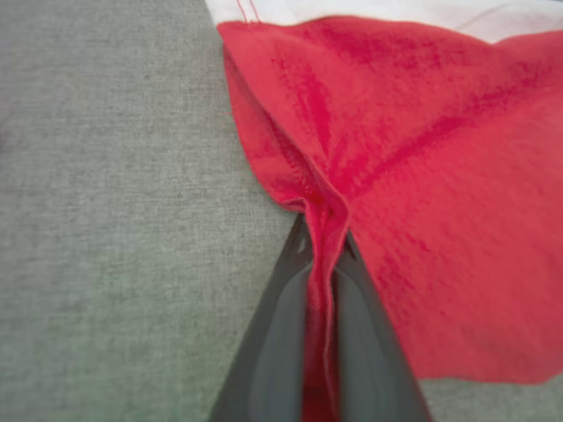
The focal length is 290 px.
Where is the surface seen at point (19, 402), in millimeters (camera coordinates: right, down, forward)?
(-68, 50, 78)

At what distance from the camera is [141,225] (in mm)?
93

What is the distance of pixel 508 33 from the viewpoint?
0.409 ft

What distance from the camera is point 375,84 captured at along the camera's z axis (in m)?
0.11

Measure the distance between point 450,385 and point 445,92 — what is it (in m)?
0.11

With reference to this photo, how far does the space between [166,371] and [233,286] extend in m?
0.03

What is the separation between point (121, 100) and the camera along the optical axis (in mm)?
109

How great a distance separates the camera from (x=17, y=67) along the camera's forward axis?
0.11 meters

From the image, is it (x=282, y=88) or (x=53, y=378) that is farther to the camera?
(x=282, y=88)

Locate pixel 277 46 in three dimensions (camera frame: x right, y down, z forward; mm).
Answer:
(-2, -62, 105)

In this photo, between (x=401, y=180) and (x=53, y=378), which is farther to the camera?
(x=401, y=180)

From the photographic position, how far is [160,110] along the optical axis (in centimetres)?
10.8

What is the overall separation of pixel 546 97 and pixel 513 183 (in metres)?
0.06

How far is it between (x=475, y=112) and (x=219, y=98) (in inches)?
4.14

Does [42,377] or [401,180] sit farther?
[401,180]

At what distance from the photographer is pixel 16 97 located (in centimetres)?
10.8

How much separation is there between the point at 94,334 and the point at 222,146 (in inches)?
2.69

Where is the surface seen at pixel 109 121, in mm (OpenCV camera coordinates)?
(-61, -32, 106)

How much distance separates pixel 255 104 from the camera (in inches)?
4.20

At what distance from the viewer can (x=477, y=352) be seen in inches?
3.34

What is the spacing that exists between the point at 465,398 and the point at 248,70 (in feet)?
0.43
